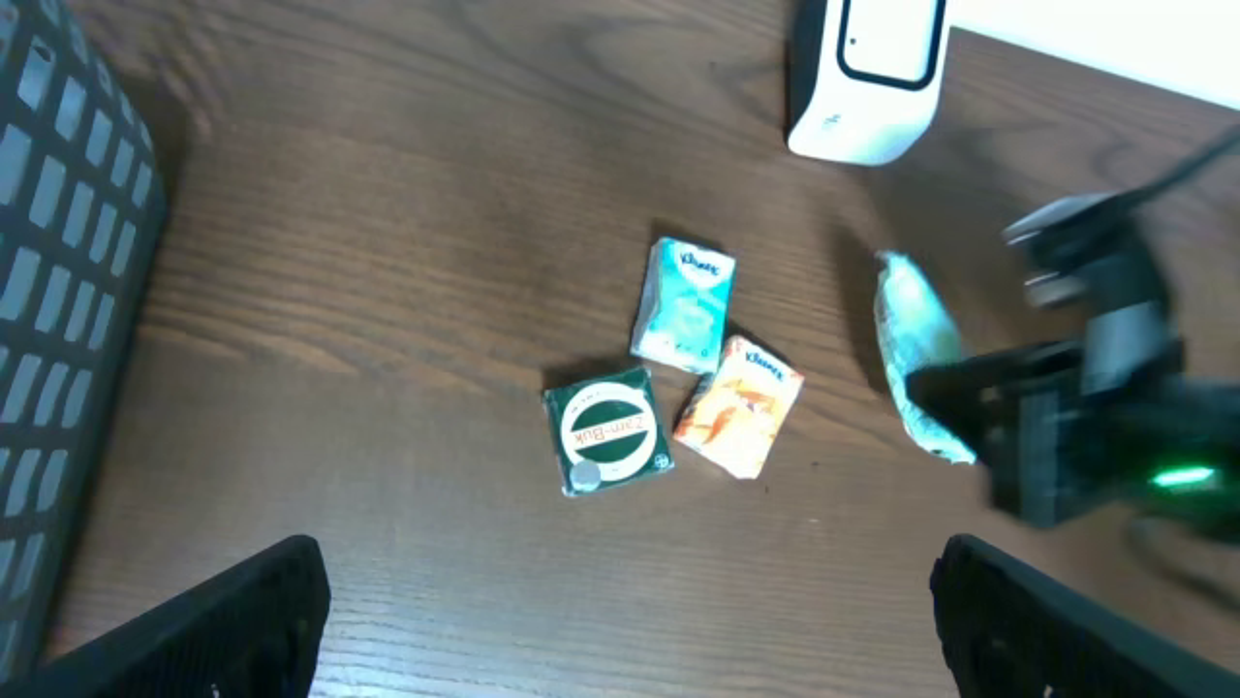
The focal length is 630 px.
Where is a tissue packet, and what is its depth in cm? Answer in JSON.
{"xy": [682, 313], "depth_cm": 37.5}
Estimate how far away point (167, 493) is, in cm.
32.9
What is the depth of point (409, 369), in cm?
36.8
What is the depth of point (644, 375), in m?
0.374
